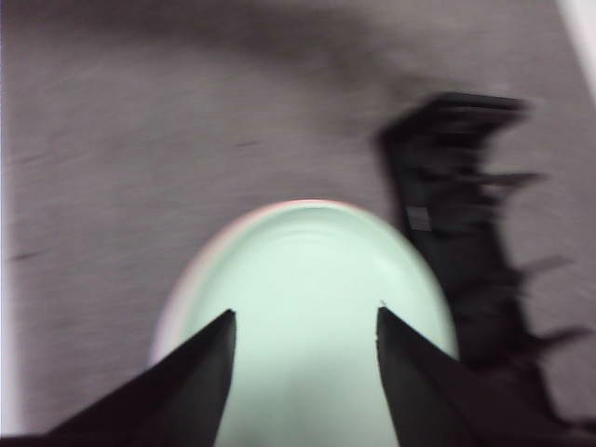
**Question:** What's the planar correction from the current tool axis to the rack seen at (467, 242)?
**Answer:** Right 15 centimeters and down 9 centimeters.

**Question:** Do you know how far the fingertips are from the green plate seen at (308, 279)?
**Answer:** About 17 centimeters.

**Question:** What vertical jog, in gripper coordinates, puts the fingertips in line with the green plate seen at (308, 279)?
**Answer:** Down 7 centimeters.

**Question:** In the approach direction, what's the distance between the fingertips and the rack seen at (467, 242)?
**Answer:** About 25 centimeters.

